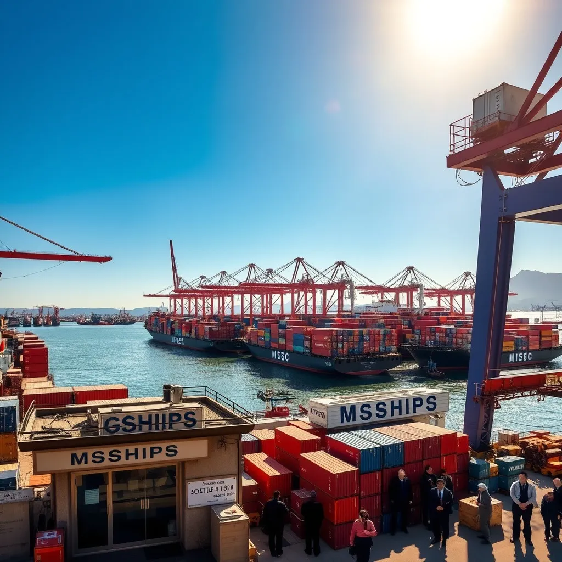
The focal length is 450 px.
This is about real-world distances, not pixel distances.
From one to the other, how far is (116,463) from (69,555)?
6.75 ft

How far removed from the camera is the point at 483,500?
36.9 feet

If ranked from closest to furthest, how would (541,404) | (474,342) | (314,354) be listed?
(474,342)
(541,404)
(314,354)

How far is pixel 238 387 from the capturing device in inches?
1839

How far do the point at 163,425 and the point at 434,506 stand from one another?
6.71 meters

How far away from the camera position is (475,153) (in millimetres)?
19344

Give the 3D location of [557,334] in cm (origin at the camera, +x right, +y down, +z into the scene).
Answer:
(3907, 757, 6381)

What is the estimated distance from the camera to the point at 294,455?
43.8ft

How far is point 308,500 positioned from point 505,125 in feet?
54.7

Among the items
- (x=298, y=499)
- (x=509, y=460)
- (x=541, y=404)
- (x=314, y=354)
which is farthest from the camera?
(x=314, y=354)

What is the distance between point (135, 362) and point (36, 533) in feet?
210

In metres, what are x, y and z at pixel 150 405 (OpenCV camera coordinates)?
(-3.14, 3.01, 10.88)

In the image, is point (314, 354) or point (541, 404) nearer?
point (541, 404)

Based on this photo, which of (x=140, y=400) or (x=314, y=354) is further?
(x=314, y=354)

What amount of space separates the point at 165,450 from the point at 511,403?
1501 inches

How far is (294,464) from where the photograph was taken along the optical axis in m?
13.2

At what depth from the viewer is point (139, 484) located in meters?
9.82

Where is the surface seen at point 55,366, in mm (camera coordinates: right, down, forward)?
(-32868, 12420, 65688)

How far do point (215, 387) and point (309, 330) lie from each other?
623 inches

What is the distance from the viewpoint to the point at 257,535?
11.4 m

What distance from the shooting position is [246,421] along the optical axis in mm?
10406

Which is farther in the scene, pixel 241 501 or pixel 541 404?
pixel 541 404

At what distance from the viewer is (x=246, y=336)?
76.6 metres
